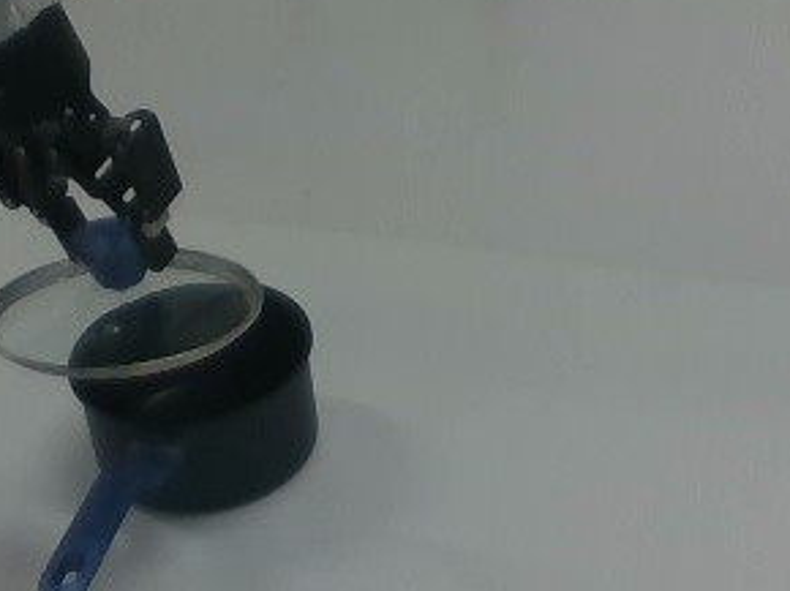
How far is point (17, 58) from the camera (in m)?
0.87
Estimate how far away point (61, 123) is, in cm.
90.7
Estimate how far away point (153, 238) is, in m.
0.95
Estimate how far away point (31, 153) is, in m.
0.94
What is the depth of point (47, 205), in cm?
97.8
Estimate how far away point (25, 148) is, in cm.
93.1
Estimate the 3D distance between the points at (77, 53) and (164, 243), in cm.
12.4
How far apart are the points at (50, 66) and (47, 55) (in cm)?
0.6
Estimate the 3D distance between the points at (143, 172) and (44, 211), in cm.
10.1
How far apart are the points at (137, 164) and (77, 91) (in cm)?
5.1
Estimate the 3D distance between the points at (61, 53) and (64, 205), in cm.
13.1
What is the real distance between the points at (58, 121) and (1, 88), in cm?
4.4
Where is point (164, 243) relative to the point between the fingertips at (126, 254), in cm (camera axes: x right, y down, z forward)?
2.5, -0.5, -3.8
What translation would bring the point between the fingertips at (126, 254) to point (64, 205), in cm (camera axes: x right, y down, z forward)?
-3.7, -2.9, -0.1
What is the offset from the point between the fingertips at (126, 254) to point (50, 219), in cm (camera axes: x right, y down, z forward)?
-4.5, -2.1, -0.6
